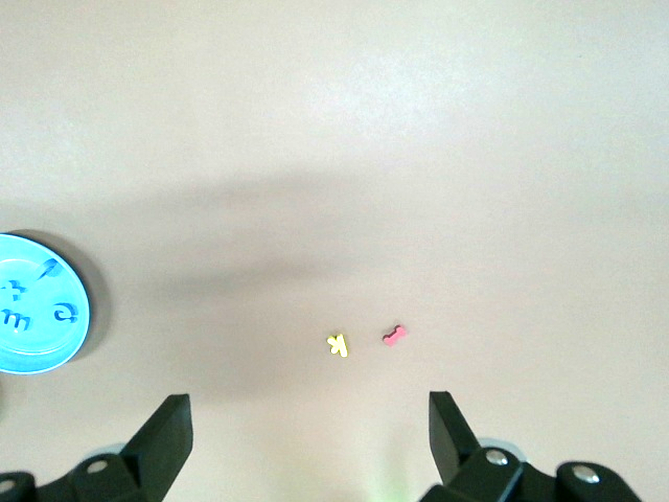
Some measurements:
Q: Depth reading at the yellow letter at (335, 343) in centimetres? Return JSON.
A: {"result_cm": 57.4}
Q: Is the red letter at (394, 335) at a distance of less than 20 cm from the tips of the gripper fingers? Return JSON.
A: {"result": false}
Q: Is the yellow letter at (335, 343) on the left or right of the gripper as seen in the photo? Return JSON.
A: {"result": "right"}
